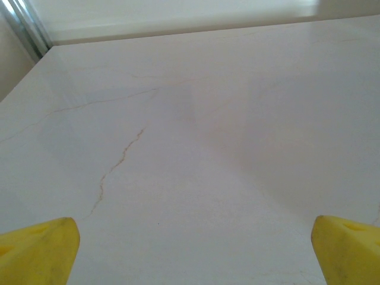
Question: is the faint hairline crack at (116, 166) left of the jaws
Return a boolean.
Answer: true

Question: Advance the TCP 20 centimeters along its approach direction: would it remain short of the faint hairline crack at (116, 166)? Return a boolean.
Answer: false

